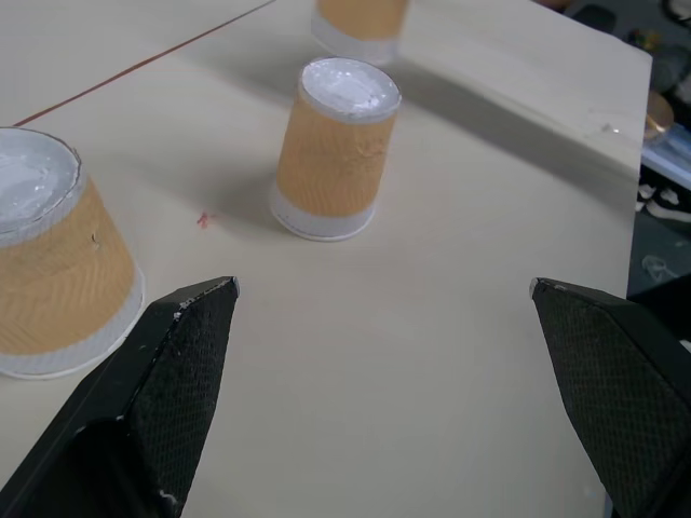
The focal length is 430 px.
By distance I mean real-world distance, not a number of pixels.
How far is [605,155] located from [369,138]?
0.303 metres

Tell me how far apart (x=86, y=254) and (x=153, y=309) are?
108 mm

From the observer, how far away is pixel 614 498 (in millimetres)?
70

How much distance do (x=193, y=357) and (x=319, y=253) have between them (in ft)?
0.613

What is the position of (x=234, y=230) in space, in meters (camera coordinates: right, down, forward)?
(-0.067, -0.018, 0.257)

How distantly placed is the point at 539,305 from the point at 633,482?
4.1cm

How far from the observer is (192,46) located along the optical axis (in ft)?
1.204

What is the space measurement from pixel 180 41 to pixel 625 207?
409mm

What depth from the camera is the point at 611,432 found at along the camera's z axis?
0.072m

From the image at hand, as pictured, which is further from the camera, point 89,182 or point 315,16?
point 315,16

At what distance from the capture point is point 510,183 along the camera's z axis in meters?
0.343

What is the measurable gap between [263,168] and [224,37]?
0.588ft

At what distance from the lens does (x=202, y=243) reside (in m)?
0.247

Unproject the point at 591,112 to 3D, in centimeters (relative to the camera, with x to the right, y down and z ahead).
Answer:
(26.2, -15.8, 45.1)

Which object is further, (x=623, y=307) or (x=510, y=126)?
(x=510, y=126)

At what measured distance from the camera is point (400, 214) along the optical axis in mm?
293

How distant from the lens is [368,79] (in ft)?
0.736

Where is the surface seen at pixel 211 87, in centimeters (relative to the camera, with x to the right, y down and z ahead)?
(-10.6, -13.7, 33.6)

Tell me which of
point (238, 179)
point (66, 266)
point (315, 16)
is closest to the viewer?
point (66, 266)

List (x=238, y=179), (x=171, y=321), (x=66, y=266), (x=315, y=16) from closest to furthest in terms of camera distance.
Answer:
(x=171, y=321), (x=66, y=266), (x=238, y=179), (x=315, y=16)

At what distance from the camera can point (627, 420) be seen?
2.66 inches

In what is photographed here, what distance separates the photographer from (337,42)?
37.1 centimetres

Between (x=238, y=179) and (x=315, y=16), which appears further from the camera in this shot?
(x=315, y=16)
